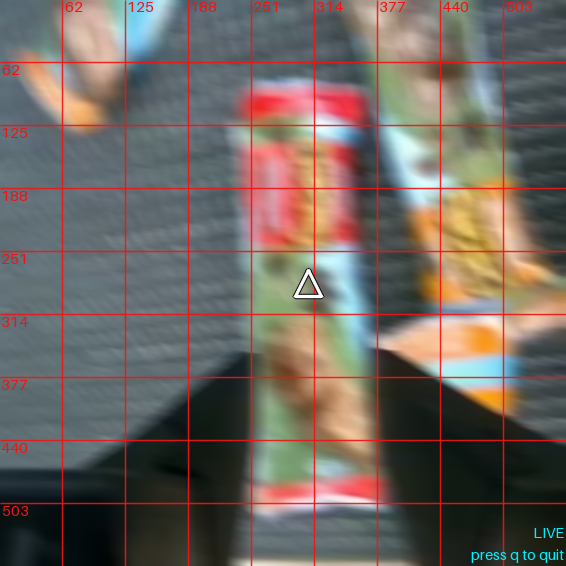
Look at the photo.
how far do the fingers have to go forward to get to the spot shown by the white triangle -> about 5.6 centimetres
